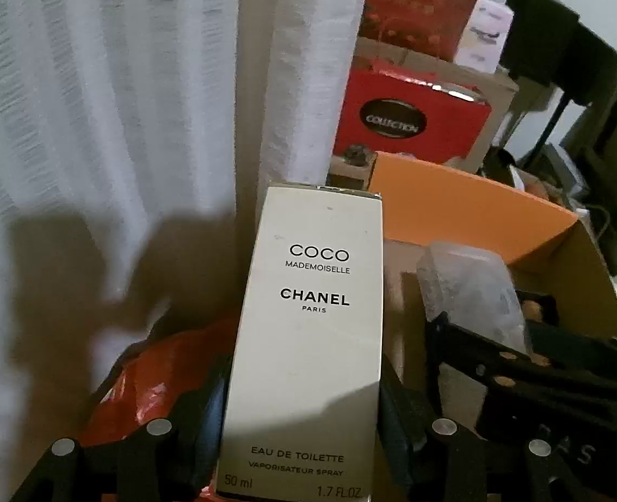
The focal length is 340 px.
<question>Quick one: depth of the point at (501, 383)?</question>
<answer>86 mm.</answer>
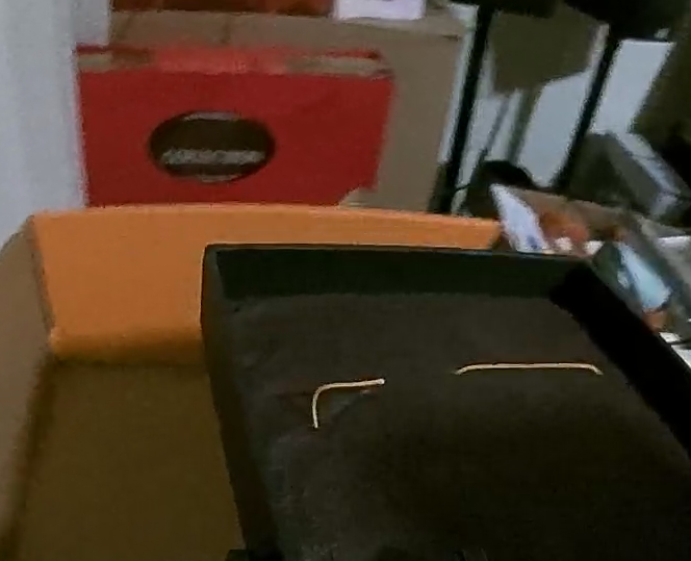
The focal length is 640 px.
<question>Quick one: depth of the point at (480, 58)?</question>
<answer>852 mm.</answer>
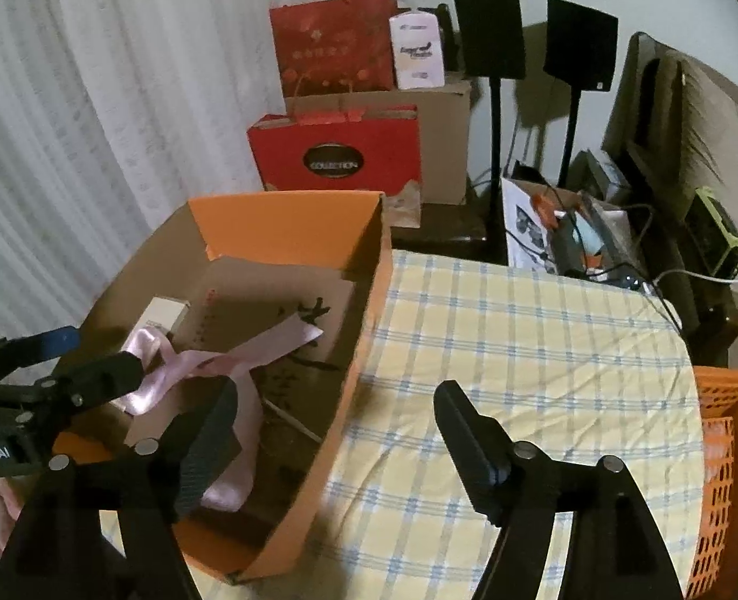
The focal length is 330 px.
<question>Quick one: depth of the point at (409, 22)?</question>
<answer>456 mm.</answer>
